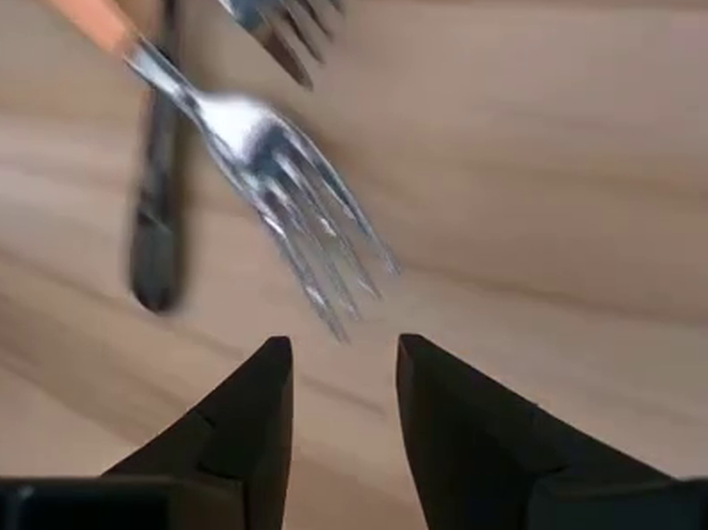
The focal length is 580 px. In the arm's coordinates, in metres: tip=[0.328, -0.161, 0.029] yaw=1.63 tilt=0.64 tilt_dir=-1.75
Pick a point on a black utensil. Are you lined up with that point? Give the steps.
Black utensil: pixel (160, 239)
Spot straight below the gripper: (417, 315)
Error right in the picture ≈ -0.080 m
Error up in the picture ≈ 0.009 m
Picture right, in the arm's axes = (cos(yaw), sin(yaw)) = (cos(1.63), sin(1.63)) = (-0.059, 0.998)
Picture up, in the arm's axes = (-sin(yaw), cos(yaw)) = (-0.998, -0.059)
Move = error right · picture right + error up · picture up = -0.080 · (-0.059, 0.998) + 0.009 · (-0.998, -0.059) = (-0.004, -0.080) m
Target = tip + move = (0.328, -0.161) + (-0.004, -0.080) = (0.324, -0.241) m
Distance to move = √((-0.004)² + (-0.080)²) = 0.080 m
Lined up (within 0.02 m)? 0.080 ≥ 0.02, so no
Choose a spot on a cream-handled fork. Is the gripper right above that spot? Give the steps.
Cream-handled fork: pixel (274, 166)
Spot straight below the gripper: (417, 315)
Error right in the picture ≈ -0.039 m
Error up in the picture ≈ 0.032 m
Picture right, in the arm's axes = (cos(yaw), sin(yaw)) = (cos(1.63), sin(1.63)) = (-0.059, 0.998)
Picture up, in the arm's axes = (-sin(yaw), cos(yaw)) = (-0.998, -0.059)
Move = error right · picture right + error up · picture up = -0.039 · (-0.059, 0.998) + 0.032 · (-0.998, -0.059) = (-0.030, -0.041) m
Target = tip + move = (0.328, -0.161) + (-0.030, -0.041) = (0.298, -0.202) m
Distance to move = √((-0.030)² + (-0.041)²) = 0.051 m
Lined up (within 0.02 m)? 0.051 ≥ 0.02, so no
